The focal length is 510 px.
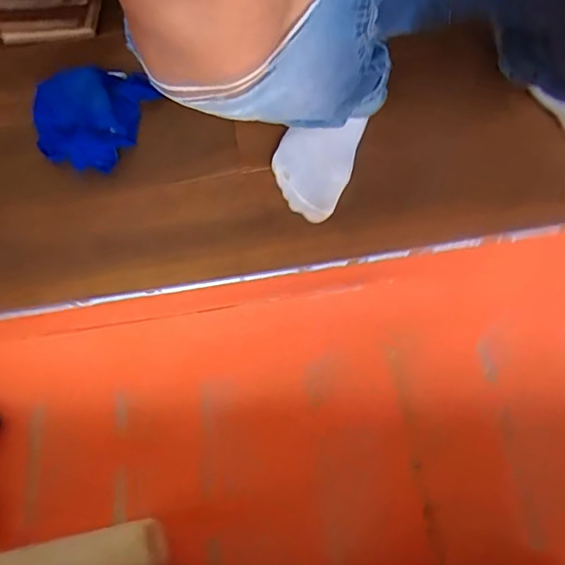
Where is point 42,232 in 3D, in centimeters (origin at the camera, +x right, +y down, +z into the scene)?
(-29.8, -6.2, 63.2)

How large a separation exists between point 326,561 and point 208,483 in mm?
148

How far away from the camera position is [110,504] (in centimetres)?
55.0

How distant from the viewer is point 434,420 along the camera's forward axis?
0.57 m

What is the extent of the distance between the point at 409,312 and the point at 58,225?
45.0cm

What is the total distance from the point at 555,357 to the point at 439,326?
127 millimetres

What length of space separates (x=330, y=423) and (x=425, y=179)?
0.35 m

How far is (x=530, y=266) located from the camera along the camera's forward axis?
23.96 inches

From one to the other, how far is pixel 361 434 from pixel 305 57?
0.41 m

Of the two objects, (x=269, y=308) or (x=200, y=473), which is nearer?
(x=200, y=473)

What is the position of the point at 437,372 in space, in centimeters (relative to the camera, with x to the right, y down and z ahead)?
(17.9, 10.4, 58.6)

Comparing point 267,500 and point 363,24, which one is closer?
point 363,24

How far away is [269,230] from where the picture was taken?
0.64m

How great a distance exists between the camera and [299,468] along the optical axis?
1.853 feet

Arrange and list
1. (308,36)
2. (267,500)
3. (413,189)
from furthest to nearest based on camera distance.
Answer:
(413,189)
(267,500)
(308,36)

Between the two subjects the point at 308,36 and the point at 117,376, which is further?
the point at 117,376

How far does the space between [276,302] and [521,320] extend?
0.29 metres

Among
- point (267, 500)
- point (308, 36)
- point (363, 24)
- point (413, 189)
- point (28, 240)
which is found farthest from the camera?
point (413, 189)

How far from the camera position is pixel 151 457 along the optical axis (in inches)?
22.76

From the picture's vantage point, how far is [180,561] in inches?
20.13

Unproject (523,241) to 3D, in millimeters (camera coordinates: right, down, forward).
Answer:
(295, -50, 619)

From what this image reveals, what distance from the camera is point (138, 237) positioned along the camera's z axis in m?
0.66

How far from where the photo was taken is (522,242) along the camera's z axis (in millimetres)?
618
